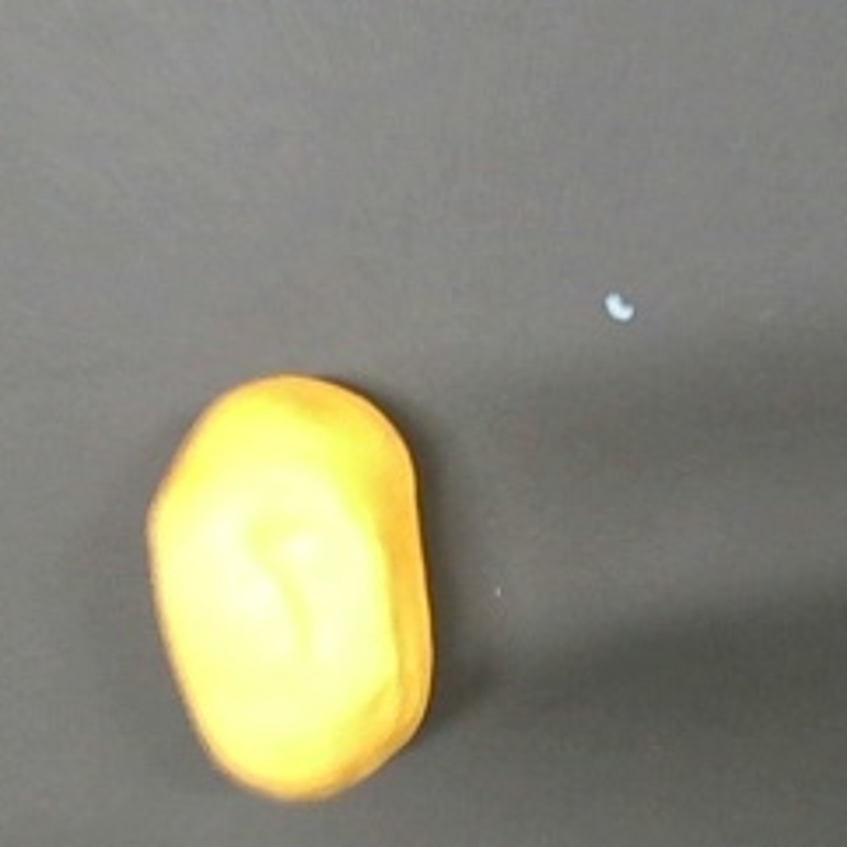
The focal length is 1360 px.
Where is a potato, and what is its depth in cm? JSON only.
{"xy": [295, 589], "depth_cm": 27.5}
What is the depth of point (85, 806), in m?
0.34
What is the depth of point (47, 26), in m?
0.30
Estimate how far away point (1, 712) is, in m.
0.33
